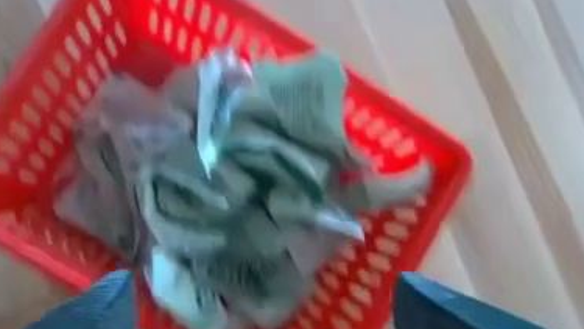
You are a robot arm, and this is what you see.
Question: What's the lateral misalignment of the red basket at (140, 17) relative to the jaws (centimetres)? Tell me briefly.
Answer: About 4.4 centimetres to the left.

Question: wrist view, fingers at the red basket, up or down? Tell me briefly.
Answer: Go up.

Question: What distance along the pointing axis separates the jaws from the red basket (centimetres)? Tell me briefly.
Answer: Still 12.0 centimetres.

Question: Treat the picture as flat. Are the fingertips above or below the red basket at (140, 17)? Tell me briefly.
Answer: The fingertips appear below the red basket at (140, 17) in the picture.

